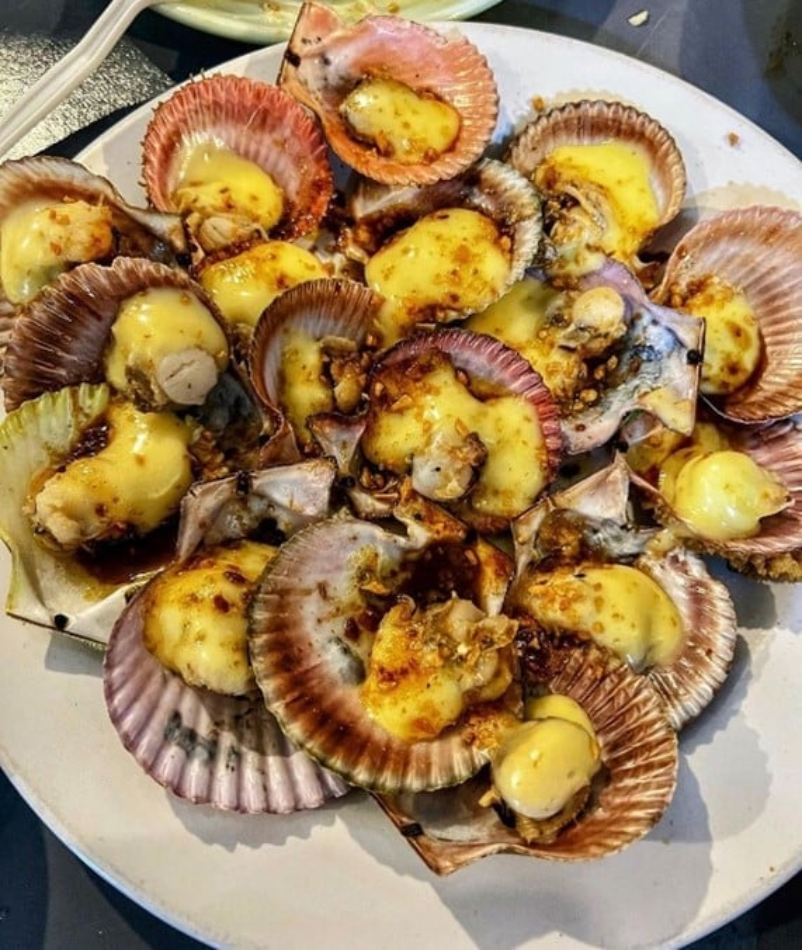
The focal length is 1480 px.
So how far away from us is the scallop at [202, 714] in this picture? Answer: 36.0 cm
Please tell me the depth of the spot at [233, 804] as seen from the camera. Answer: 35.1 cm
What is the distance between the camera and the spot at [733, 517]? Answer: 36.6 cm
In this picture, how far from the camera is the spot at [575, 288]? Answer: 38.6 cm
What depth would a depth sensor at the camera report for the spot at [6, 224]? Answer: 38.6 cm
